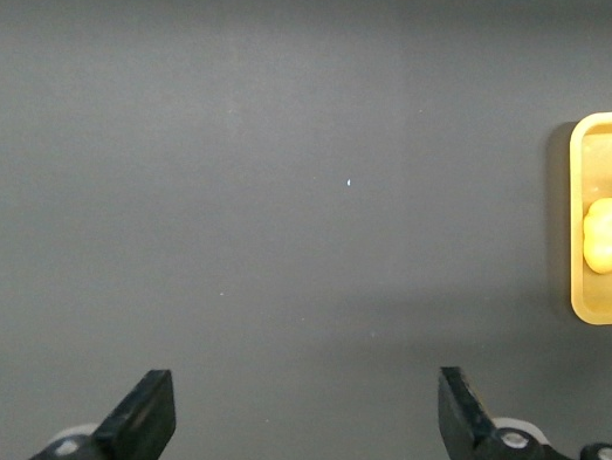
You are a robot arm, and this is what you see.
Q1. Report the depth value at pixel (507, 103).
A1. 0.553 m.

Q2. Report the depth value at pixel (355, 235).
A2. 0.583 m.

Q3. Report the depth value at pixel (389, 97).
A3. 0.562 m.

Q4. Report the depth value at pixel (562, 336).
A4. 0.582 m.

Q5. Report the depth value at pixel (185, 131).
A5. 0.581 m.

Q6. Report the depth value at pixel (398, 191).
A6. 0.574 m.

